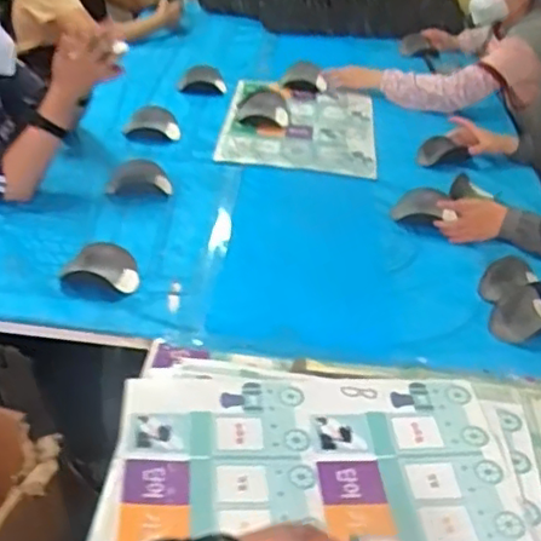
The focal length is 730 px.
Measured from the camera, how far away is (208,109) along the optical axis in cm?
213.3

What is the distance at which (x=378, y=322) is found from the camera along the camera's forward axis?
1322 mm

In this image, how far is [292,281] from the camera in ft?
4.717

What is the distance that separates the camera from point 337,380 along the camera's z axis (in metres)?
1.177

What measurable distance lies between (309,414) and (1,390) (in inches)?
45.03

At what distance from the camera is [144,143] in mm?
1909

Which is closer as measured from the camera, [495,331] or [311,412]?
[311,412]

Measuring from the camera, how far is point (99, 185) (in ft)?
5.504

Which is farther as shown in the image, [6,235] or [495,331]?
[6,235]

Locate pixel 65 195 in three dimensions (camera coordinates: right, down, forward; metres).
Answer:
(-0.453, -0.166, 1.620)

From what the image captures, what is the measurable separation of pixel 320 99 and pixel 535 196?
72.6 centimetres

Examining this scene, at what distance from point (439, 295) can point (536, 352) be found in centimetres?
21.1

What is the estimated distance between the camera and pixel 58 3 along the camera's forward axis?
100.83 inches

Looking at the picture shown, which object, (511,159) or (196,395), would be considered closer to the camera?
(196,395)

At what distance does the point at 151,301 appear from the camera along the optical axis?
1.342 metres

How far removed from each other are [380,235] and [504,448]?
578 mm

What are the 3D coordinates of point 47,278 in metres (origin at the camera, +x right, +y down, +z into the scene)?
(-0.414, 0.016, 1.357)

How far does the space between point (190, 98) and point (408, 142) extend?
0.655m

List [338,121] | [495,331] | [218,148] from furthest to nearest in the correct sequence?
1. [338,121]
2. [218,148]
3. [495,331]

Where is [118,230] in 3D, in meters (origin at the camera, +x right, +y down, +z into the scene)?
(-0.315, -0.082, 1.510)

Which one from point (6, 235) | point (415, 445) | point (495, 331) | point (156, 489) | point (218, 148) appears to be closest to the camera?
point (156, 489)

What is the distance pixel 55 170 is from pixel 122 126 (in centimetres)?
36.0

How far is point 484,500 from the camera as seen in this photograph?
1007 millimetres
